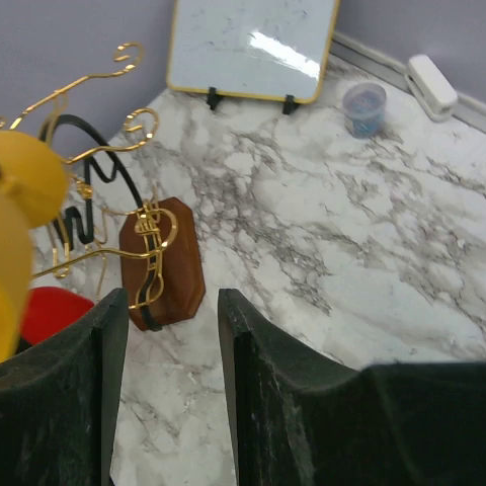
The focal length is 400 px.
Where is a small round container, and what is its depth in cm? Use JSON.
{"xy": [365, 100], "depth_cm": 56.6}
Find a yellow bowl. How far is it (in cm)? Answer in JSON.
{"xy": [33, 179], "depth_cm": 28.2}
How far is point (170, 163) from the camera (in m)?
0.73
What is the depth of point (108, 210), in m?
0.74
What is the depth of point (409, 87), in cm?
60.6
